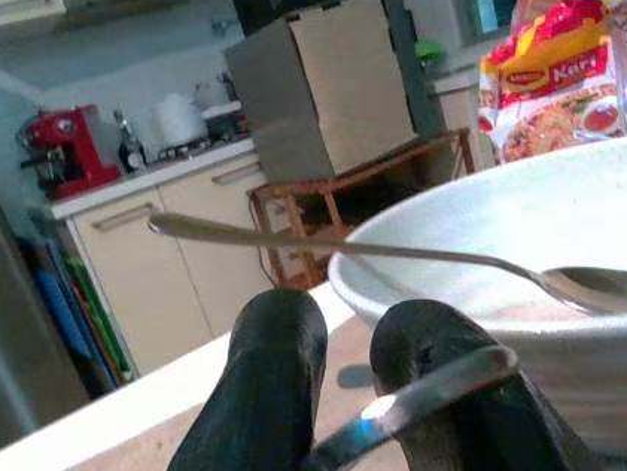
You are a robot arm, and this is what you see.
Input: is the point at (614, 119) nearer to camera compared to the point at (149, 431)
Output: Nope.
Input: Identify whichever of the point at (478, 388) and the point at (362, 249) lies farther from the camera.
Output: The point at (362, 249).
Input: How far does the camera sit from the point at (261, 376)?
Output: 72 millimeters.
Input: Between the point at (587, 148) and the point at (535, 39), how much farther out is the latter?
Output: 120 millimeters.
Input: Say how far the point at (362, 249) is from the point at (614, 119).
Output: 221 millimeters.
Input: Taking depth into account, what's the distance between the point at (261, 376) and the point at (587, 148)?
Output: 212 millimeters.
